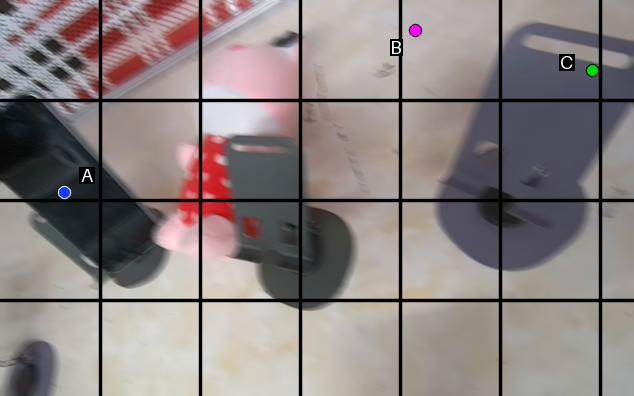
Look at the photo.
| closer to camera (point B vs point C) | point C |
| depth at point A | 0.267 m |
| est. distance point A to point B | 0.334 m |
